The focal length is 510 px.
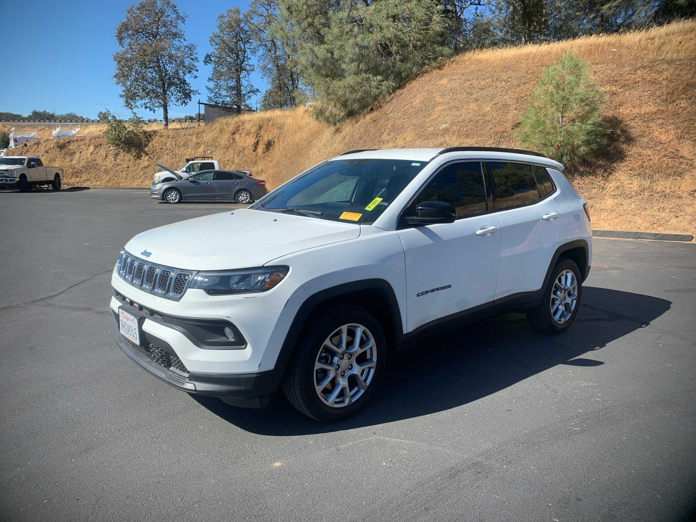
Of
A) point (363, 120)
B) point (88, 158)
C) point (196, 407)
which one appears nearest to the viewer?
point (196, 407)

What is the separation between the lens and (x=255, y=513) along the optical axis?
8.54ft

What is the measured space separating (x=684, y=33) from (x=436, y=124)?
9.96 meters

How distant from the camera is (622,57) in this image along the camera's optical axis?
19.5 m

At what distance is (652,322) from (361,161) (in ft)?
12.7

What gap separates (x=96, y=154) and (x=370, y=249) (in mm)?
40418

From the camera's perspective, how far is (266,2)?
133ft

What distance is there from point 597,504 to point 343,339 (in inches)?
66.6

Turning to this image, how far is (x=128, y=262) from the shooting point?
3.74 meters

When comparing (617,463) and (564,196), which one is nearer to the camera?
(617,463)

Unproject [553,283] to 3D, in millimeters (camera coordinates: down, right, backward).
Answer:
(227, 2046, -5082)

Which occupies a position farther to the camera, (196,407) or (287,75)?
(287,75)

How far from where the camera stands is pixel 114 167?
37688mm

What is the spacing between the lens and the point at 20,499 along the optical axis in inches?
107

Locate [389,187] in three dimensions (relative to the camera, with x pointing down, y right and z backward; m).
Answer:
(-0.58, 0.32, -4.04)

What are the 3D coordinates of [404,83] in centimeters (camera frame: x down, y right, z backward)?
(-882, 282, -2539)

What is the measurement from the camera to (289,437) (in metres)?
3.35

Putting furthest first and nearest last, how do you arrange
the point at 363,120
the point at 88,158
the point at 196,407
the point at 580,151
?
1. the point at 88,158
2. the point at 363,120
3. the point at 580,151
4. the point at 196,407

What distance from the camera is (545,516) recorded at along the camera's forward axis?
2.57 m

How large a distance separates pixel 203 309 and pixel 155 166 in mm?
38365

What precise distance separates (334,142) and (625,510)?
25.9 metres

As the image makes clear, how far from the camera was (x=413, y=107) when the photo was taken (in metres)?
23.4
